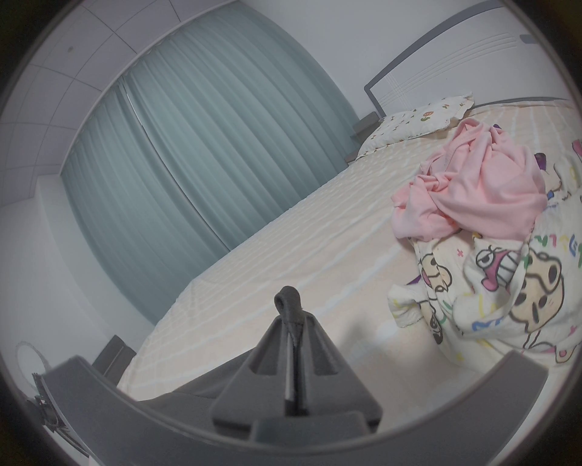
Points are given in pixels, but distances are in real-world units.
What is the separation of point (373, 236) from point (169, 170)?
1594 mm

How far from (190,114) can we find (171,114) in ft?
0.690

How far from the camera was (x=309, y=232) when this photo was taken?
45.0 centimetres

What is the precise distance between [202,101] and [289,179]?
1065 millimetres

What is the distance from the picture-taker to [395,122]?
0.712 meters

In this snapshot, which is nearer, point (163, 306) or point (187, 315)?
point (187, 315)

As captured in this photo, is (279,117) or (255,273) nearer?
(255,273)

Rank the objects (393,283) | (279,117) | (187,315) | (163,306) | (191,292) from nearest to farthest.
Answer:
(393,283)
(187,315)
(191,292)
(279,117)
(163,306)

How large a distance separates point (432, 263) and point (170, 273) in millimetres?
1900

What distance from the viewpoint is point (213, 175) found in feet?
3.897

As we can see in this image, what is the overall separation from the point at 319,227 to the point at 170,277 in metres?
1.715

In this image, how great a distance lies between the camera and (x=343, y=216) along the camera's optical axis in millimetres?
394

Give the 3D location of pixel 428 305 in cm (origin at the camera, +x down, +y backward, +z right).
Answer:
(4.9, -8.0, 9.3)

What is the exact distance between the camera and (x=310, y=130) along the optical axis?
1212mm

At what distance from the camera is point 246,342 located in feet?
0.691

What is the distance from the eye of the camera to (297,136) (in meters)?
1.206

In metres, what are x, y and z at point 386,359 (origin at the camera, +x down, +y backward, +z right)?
(0.106, -0.096, 0.079)

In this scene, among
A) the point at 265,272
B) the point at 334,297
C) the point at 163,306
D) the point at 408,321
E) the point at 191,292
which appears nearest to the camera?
the point at 408,321

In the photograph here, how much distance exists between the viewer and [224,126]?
1.098 m

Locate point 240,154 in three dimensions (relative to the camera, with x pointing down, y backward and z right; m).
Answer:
(-0.644, -1.179, -0.415)

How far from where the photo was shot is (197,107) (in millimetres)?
1012

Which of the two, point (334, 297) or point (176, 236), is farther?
point (176, 236)

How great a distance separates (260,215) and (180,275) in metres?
1.044
